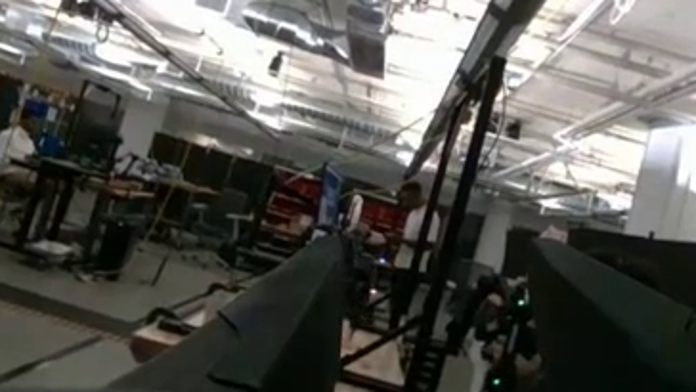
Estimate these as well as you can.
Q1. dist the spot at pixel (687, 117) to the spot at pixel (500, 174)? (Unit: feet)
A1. 5.6

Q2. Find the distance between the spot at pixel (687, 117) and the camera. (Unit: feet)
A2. 15.4

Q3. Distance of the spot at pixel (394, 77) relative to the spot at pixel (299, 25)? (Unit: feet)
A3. 3.4

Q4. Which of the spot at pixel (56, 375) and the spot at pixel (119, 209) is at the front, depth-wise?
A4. spot at pixel (56, 375)

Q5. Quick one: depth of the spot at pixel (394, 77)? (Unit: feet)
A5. 18.9

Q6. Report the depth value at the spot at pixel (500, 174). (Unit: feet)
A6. 18.9

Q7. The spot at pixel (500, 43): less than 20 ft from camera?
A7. Yes.

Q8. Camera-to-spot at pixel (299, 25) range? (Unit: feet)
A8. 17.4

